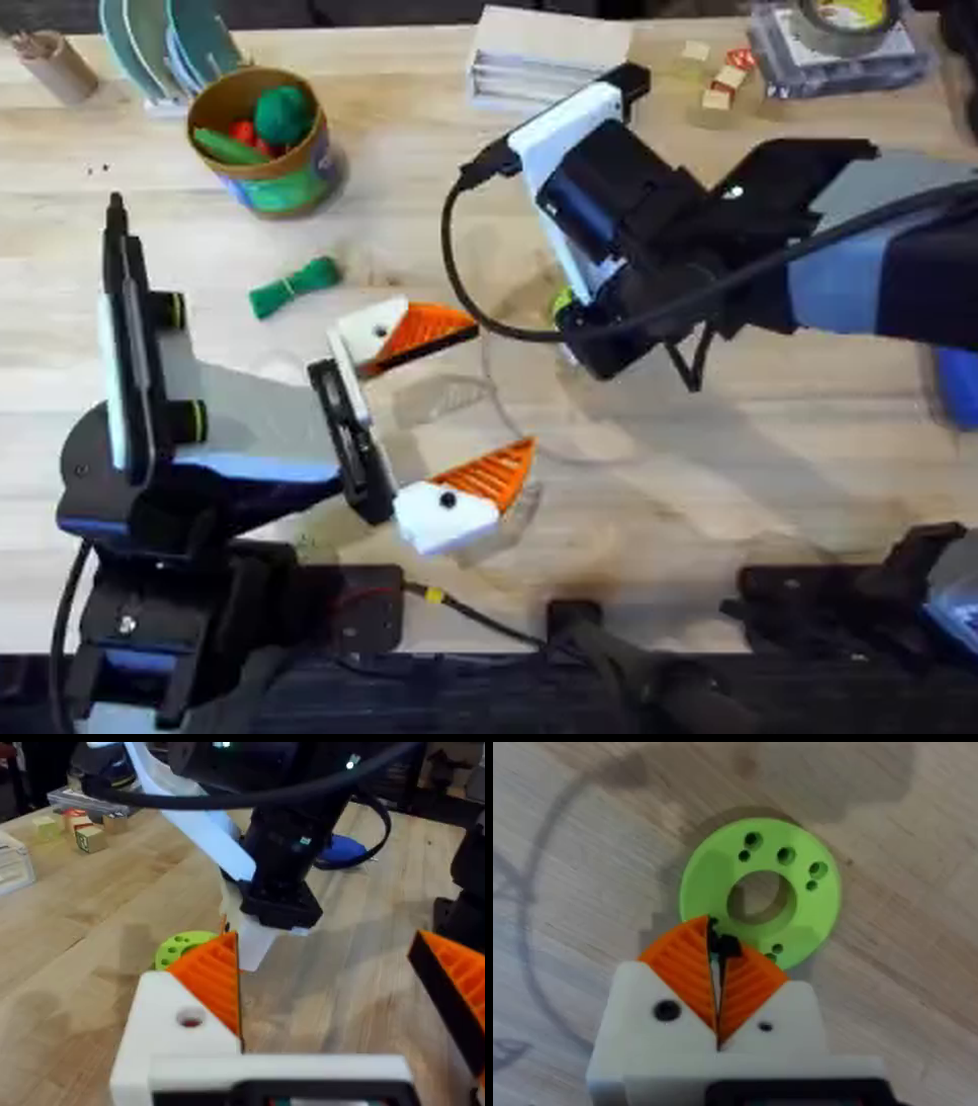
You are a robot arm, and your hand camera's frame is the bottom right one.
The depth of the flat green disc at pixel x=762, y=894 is 21.1 cm.
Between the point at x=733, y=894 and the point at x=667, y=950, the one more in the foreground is the point at x=667, y=950.
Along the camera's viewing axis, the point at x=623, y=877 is 20.5 cm out.
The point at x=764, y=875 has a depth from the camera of 21.0 cm.
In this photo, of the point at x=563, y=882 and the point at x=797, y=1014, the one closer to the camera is the point at x=797, y=1014.
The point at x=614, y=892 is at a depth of 20.7 cm.
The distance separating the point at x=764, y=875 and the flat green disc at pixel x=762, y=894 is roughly 1.1 cm.
